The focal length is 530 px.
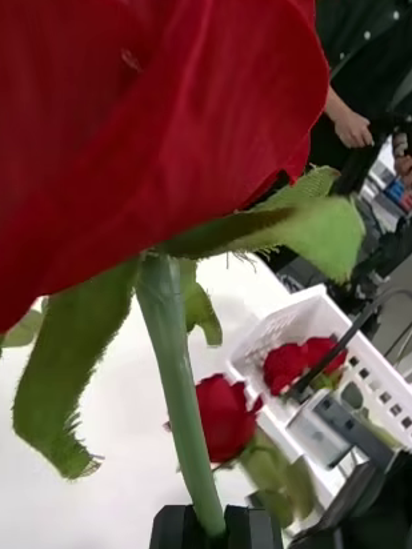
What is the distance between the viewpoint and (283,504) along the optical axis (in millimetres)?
442

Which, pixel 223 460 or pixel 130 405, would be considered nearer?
pixel 223 460

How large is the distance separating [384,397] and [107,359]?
1.585ft

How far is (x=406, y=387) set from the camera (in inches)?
32.89

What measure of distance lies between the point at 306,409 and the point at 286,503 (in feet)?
0.416

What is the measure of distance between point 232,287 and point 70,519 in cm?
55.8

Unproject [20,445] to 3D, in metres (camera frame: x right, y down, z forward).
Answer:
(-0.165, 0.153, 0.474)

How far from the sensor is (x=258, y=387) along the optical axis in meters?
0.764

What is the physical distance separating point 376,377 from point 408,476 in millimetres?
564

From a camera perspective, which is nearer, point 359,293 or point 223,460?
point 223,460

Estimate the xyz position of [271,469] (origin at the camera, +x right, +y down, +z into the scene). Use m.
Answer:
(0.055, 0.165, 0.443)

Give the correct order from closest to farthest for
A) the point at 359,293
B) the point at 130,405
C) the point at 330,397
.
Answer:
1. the point at 330,397
2. the point at 130,405
3. the point at 359,293

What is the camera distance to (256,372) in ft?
2.593

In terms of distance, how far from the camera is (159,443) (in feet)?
1.897

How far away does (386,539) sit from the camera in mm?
312

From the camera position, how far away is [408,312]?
1.320m

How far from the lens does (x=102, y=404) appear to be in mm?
566

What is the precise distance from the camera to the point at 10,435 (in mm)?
475

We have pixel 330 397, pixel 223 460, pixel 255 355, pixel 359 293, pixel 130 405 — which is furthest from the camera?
pixel 359 293

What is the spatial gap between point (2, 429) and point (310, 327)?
22.19 inches

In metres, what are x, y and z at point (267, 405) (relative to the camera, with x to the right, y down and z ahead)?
(0.087, 0.186, 0.745)

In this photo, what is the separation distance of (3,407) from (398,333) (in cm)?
106.7

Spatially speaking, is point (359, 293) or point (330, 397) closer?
point (330, 397)
